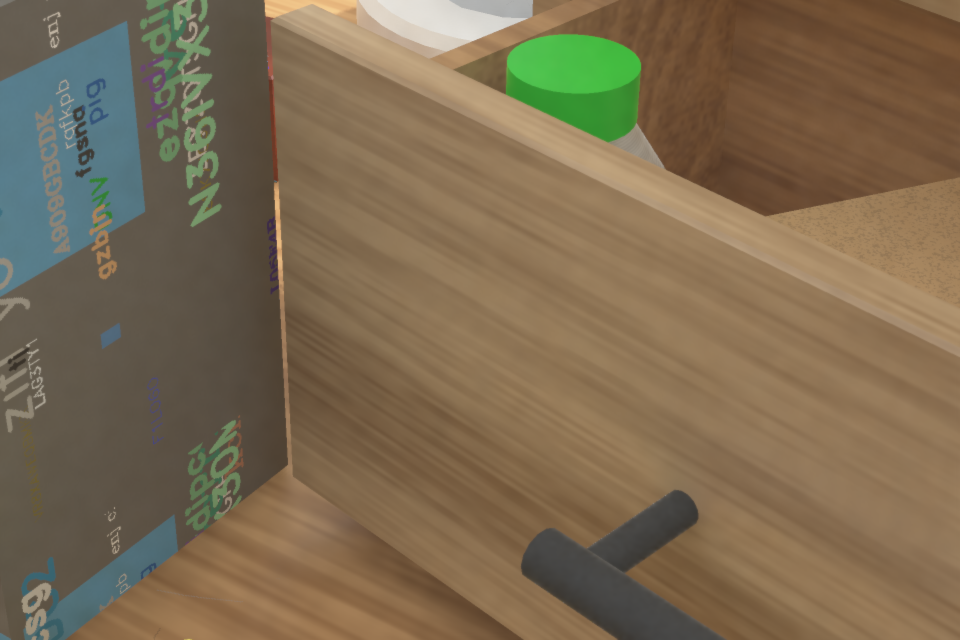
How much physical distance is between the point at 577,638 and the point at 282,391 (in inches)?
4.63

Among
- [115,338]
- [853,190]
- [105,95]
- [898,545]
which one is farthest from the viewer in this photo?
[853,190]

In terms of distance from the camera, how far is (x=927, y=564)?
0.320 m

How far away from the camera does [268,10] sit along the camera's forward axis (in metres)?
0.741

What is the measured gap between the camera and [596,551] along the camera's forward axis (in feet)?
1.131

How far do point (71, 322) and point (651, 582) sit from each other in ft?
0.451

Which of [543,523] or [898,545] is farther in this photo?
[543,523]

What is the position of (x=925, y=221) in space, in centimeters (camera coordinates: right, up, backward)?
(10.3, 2.3, -42.7)

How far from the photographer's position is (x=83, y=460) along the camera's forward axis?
422 mm

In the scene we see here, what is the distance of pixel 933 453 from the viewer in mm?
309

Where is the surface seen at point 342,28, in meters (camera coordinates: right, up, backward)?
(-0.029, 0.062, -0.394)

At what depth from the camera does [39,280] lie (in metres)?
0.389

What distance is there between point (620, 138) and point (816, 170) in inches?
4.55

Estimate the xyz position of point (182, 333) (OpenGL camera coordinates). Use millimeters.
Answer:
(-71, -3, -437)

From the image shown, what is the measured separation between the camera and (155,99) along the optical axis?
401mm

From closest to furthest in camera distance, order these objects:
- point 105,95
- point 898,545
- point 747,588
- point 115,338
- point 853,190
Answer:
point 898,545 → point 747,588 → point 105,95 → point 115,338 → point 853,190

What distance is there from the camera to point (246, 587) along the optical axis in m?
0.456

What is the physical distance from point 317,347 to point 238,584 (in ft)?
0.218

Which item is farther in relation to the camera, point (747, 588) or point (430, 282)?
point (430, 282)

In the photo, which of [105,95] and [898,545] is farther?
[105,95]

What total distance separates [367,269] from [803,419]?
0.390ft

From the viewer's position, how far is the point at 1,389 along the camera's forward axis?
39.1cm

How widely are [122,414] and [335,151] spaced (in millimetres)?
83
